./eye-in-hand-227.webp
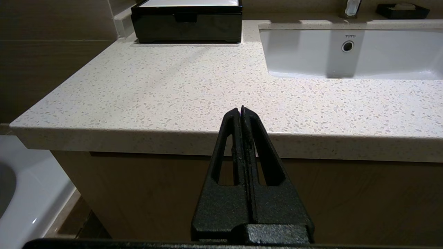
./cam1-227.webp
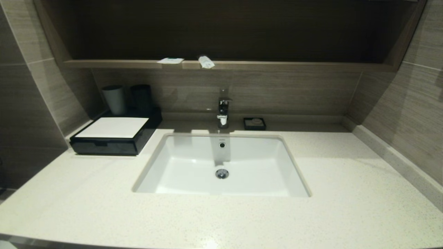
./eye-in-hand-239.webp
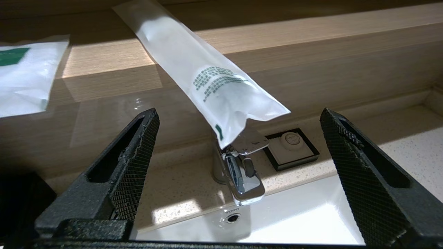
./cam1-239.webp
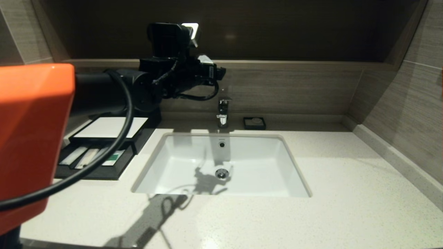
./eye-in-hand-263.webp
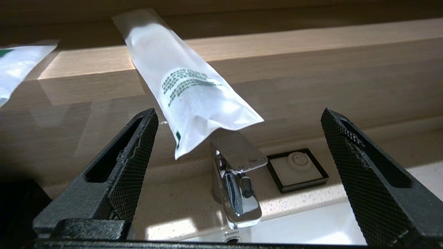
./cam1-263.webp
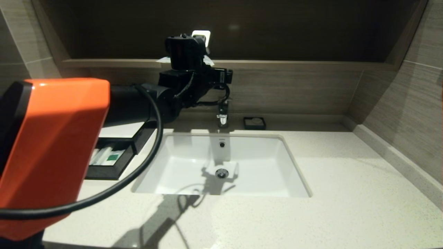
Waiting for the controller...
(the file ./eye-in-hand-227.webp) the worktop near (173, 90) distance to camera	12.5 in
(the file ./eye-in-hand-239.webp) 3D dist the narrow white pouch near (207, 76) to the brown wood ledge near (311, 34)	6.4 in
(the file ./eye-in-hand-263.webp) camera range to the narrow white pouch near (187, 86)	4.1 in
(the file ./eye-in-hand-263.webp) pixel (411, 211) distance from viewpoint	2.7 in
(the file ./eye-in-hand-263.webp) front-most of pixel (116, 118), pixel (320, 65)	pixel (320, 65)
